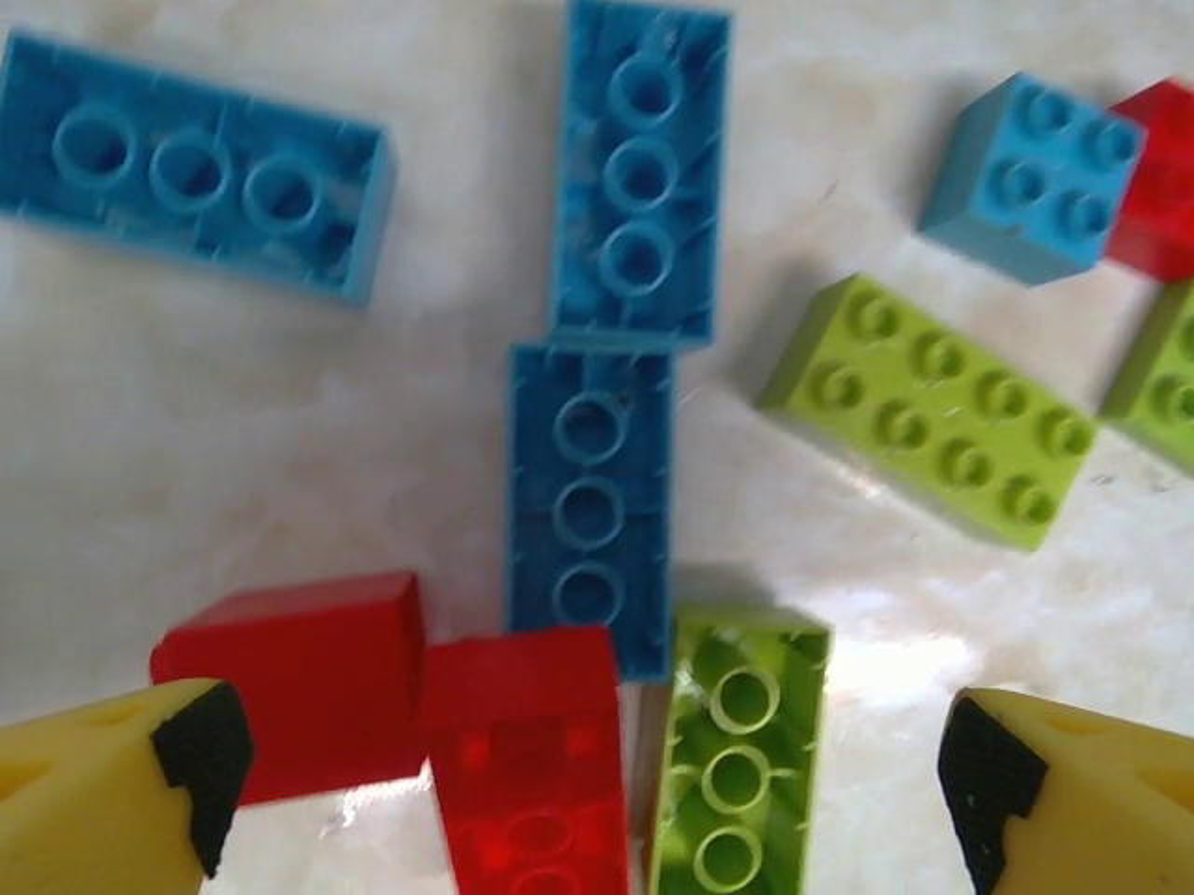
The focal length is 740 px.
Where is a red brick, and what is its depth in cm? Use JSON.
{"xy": [521, 746], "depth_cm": 11.4}
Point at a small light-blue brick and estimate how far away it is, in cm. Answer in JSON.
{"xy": [1030, 174], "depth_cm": 15.1}
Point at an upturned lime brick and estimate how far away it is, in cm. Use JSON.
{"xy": [735, 746], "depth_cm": 14.3}
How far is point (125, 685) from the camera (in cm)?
14.9
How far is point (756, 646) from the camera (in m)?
0.150
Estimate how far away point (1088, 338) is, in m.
0.174
